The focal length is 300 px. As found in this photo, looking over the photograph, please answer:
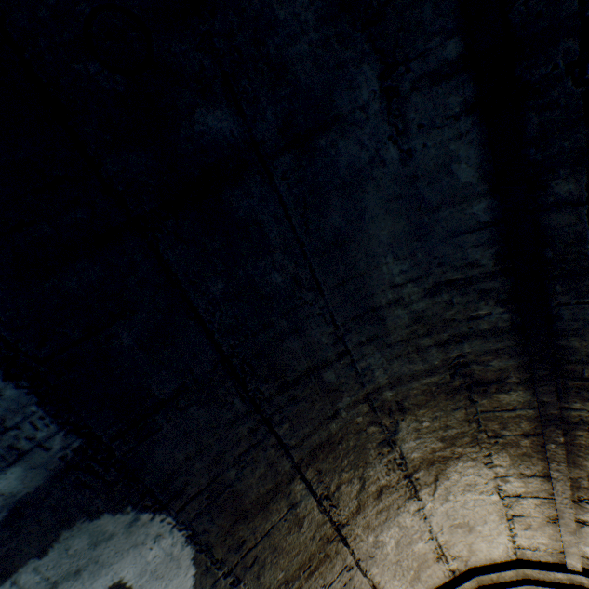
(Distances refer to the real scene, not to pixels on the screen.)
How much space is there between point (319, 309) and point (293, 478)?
22.5 inches

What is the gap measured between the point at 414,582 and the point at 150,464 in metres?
1.41

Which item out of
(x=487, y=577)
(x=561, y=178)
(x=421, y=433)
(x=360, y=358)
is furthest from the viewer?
(x=487, y=577)

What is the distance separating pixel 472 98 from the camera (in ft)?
2.07

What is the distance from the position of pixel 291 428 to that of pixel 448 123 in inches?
35.8

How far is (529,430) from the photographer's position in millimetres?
1014

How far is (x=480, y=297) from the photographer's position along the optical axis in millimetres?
835

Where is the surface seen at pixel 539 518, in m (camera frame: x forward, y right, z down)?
(1.22, 1.00, 0.92)

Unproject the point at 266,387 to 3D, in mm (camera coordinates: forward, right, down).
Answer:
(862, -81, 269)

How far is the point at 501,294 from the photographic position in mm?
816

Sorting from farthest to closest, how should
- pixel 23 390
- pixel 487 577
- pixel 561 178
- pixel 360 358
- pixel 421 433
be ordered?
pixel 487 577
pixel 421 433
pixel 360 358
pixel 561 178
pixel 23 390

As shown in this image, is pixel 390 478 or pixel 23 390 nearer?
pixel 23 390

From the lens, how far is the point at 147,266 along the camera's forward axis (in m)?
0.68

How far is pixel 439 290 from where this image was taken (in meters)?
0.86

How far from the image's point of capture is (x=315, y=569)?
1070 mm

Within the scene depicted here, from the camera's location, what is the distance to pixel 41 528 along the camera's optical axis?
63cm

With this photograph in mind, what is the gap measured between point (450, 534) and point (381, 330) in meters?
1.11

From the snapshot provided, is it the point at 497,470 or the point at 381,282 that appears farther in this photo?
the point at 497,470

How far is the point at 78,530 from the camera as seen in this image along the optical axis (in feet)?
2.21

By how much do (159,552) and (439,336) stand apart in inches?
38.3

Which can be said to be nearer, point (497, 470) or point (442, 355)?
point (442, 355)

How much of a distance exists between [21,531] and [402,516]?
124 cm

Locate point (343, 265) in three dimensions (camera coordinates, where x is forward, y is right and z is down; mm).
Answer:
(831, 137, -80)
